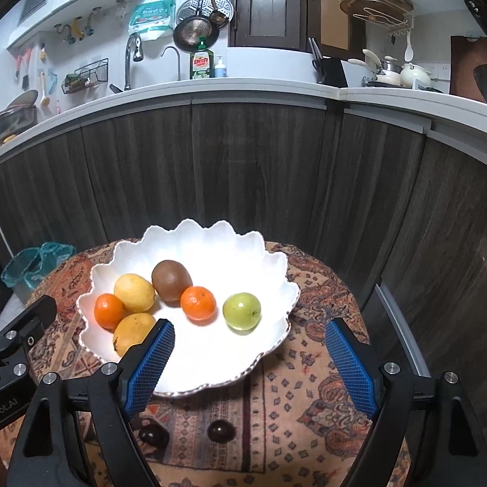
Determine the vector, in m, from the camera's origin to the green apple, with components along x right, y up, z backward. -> -0.008, -0.059, -0.272
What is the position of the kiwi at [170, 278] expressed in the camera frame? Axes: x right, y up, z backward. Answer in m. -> -0.107, -0.028, -0.301
